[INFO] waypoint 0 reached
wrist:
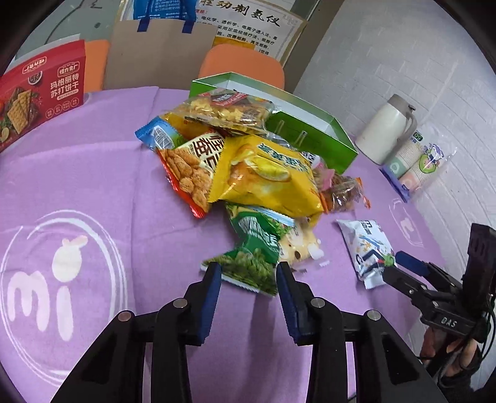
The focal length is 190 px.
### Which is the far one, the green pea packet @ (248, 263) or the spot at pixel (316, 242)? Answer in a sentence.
It's the spot at pixel (316, 242).

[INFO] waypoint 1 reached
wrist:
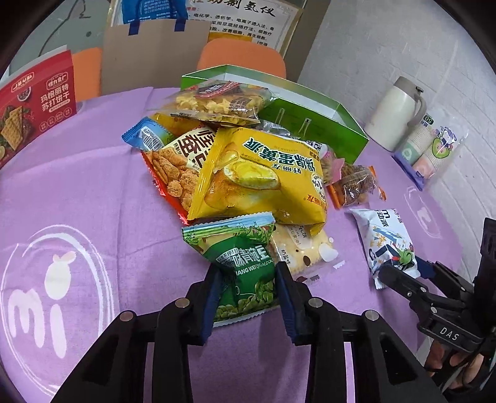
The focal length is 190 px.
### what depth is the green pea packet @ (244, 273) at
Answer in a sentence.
That's 3.9 inches.

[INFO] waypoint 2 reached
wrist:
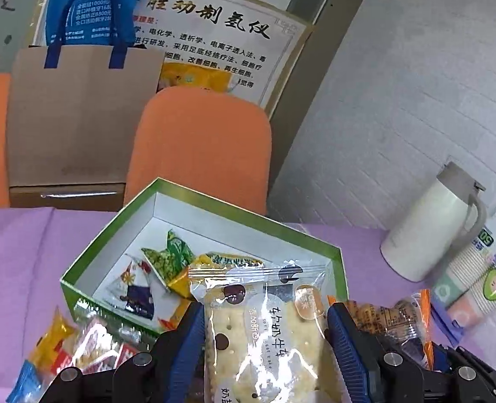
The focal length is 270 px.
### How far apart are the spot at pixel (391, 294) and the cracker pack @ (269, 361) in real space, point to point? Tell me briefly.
Best guess: 16.5 inches.

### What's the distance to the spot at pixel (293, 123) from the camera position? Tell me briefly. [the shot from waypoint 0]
Maybe 9.6 inches.

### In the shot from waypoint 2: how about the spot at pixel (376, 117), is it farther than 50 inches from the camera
no

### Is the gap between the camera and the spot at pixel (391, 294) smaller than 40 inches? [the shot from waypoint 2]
yes

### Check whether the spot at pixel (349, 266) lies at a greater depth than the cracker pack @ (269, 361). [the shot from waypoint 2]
yes

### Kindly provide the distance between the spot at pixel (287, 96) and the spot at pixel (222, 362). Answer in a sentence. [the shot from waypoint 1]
I get 18.3 inches.

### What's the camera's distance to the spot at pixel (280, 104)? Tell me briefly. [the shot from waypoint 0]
Approximately 15.6 inches.

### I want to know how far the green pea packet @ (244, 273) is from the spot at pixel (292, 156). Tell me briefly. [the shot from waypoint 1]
3.4 inches

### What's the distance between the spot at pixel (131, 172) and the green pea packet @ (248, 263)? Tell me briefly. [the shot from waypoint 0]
~5.9 inches

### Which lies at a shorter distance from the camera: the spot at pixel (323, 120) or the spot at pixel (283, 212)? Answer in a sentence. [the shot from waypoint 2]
The spot at pixel (323, 120) sits closer.

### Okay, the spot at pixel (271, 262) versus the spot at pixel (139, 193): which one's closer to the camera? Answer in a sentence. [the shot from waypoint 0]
I'd say the spot at pixel (271, 262).

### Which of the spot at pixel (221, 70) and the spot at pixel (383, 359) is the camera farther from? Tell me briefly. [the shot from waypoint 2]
Probably the spot at pixel (221, 70).

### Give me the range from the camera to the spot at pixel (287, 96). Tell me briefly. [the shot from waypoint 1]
14.3 inches from the camera.

